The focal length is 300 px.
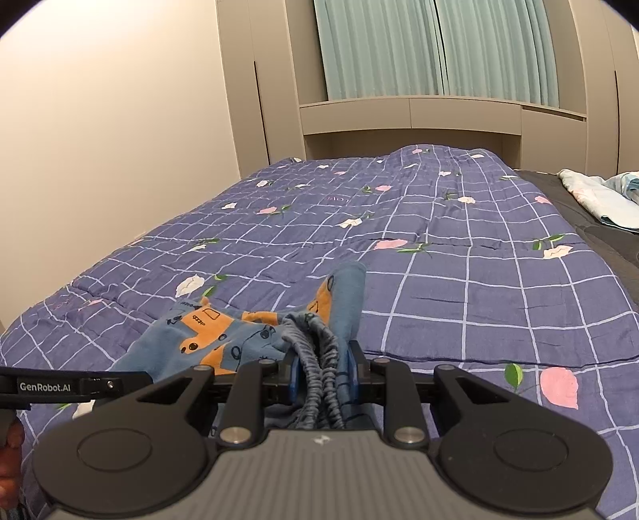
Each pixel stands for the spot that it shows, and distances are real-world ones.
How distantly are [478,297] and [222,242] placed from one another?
0.441 meters

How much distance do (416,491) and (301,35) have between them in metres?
2.341

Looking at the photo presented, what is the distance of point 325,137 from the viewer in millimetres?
1885

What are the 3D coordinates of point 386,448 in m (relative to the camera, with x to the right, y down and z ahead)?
(0.013, 0.035, 0.052)

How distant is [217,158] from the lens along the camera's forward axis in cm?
184.2

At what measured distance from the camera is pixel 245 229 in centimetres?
56.8

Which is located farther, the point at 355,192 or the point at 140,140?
the point at 140,140

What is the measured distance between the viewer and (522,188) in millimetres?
533

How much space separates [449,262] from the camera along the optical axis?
33.7 cm

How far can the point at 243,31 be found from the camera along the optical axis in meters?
1.484

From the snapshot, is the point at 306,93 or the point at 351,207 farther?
the point at 306,93

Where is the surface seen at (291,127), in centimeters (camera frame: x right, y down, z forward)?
(-21.0, -99.9, 177.3)

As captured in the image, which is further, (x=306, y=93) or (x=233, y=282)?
(x=306, y=93)

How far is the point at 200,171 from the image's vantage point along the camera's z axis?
1724 mm

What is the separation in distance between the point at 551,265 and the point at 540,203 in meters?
0.229

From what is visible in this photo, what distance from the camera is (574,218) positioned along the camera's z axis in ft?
1.728

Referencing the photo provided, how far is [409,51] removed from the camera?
5.264ft

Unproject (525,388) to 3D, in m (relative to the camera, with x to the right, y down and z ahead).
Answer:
(0.149, 0.081, 0.170)

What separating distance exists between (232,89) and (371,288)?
2111mm

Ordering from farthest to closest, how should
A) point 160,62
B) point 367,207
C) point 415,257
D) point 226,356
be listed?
point 160,62, point 367,207, point 415,257, point 226,356

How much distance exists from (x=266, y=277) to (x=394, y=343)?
0.208m

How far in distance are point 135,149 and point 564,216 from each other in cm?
183.0

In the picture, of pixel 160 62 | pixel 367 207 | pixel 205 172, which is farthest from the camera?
pixel 205 172
